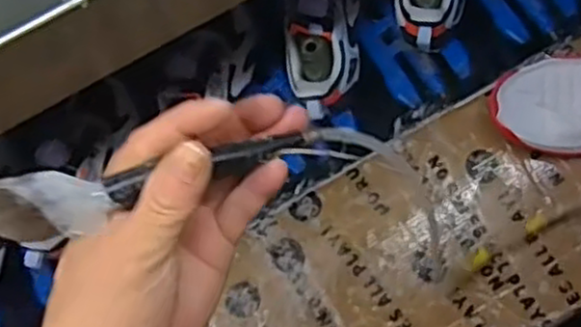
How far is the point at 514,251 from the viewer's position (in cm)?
65.5

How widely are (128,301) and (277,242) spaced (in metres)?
0.368

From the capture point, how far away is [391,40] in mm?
753

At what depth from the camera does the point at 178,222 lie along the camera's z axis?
33.2cm

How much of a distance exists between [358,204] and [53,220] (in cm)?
39.5

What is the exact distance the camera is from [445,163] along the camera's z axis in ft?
2.240

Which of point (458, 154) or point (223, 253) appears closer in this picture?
point (223, 253)

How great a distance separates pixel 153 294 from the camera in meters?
0.333

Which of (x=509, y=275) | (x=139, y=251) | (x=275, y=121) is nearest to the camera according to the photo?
(x=139, y=251)

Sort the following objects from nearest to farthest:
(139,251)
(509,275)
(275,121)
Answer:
(139,251)
(275,121)
(509,275)

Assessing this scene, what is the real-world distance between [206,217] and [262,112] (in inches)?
2.38

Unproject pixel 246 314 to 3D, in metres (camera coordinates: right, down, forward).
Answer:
(-0.040, 0.140, 0.683)

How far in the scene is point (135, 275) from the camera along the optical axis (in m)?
0.328

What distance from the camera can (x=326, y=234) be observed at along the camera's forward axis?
2.253 feet

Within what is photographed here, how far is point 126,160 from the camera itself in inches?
13.67

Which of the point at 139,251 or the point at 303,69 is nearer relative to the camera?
the point at 139,251

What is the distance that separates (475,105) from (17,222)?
0.481 meters

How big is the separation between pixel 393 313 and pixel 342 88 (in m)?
0.221

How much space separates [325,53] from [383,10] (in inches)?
4.23

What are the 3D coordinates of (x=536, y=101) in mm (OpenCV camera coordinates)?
(233, -58, 658)

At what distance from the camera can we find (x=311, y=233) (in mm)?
689

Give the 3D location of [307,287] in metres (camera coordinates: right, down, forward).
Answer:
(0.017, 0.116, 0.680)

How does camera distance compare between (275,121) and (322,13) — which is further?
(322,13)
